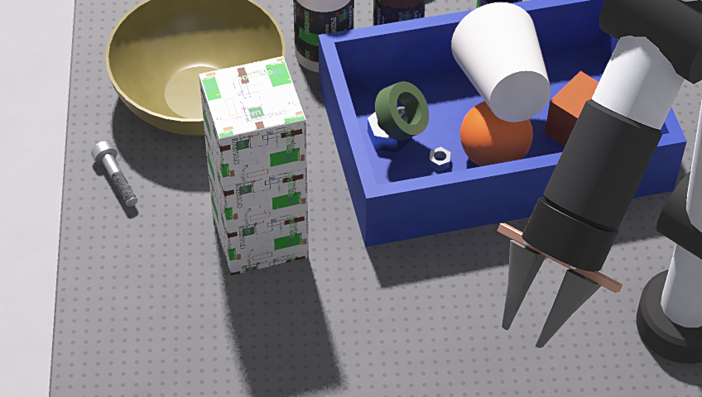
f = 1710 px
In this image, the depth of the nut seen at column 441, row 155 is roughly 1.6 meters.
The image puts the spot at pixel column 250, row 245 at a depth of 1.5 meters.
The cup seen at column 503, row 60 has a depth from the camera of 1.5 meters.
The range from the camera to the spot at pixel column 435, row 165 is 1.6 meters.
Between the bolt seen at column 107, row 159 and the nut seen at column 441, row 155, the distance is 0.3 meters.
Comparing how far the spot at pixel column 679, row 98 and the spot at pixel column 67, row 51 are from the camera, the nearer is the spot at pixel column 679, row 98.
